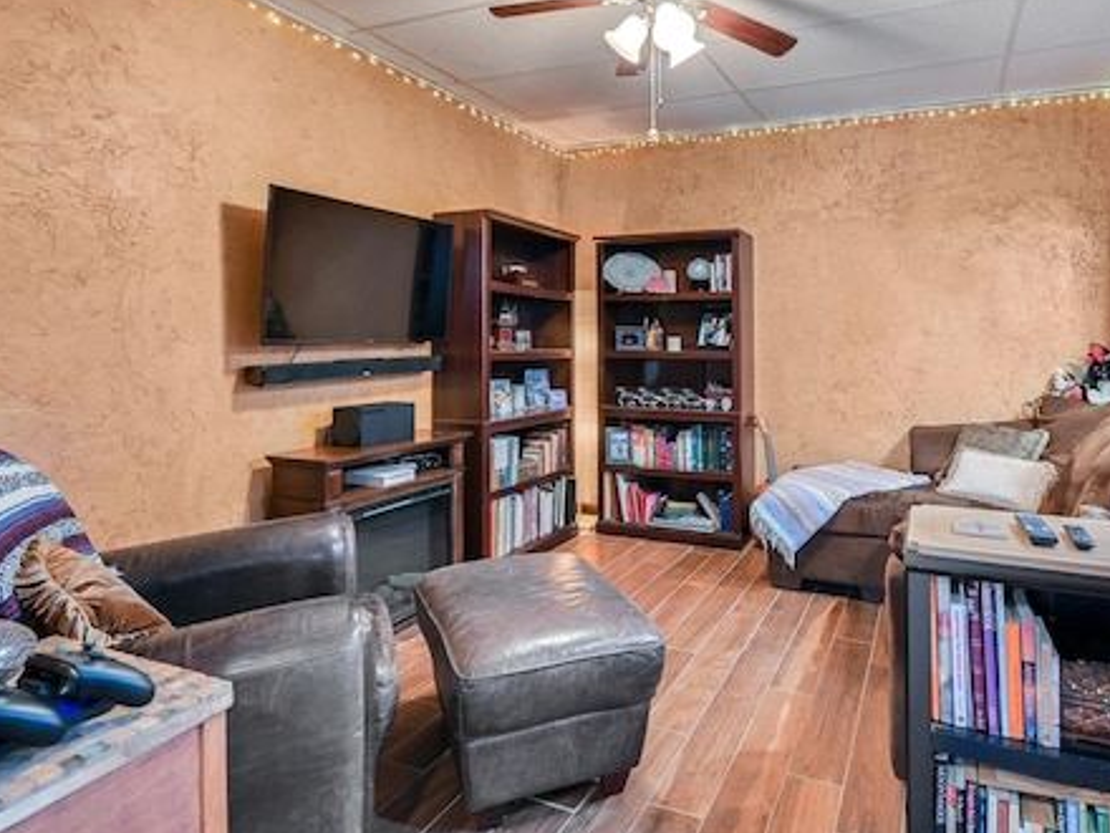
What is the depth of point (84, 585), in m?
1.381
